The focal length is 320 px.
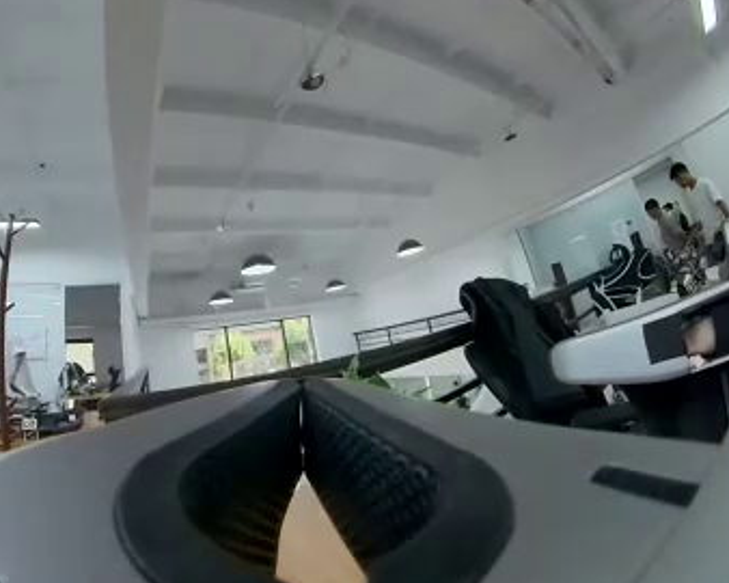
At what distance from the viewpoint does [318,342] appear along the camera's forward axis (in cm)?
691.3

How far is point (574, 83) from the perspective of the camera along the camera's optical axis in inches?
171.50

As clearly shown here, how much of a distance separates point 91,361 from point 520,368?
5.64 m

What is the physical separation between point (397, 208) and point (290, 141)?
3.65 m

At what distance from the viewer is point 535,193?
597.3 centimetres

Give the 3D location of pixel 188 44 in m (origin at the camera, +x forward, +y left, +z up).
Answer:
(2.113, 1.531, 2.202)

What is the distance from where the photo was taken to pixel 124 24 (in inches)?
25.76

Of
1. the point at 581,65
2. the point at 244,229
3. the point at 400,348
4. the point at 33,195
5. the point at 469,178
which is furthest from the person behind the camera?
the point at 469,178

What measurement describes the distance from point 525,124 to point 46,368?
903.4cm

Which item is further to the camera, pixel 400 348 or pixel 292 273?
pixel 292 273

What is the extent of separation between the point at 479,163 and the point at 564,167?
1.61 m

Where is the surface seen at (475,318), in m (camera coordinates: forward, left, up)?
(1.237, -0.413, -0.106)

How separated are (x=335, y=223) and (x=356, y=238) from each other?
0.87m

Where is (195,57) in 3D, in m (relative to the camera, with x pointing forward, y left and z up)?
(2.280, 1.543, 2.178)

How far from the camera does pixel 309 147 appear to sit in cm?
436.1

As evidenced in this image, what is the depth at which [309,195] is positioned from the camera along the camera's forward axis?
558.4cm

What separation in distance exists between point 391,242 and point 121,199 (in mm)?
6240

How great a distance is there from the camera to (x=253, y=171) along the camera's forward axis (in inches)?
178.63

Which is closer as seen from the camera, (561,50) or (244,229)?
(561,50)

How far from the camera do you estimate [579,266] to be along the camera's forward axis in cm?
648.6

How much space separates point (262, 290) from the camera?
21.984 feet

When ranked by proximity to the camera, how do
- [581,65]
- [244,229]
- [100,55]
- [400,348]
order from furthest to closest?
[244,229], [581,65], [100,55], [400,348]

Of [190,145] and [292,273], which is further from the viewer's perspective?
[292,273]
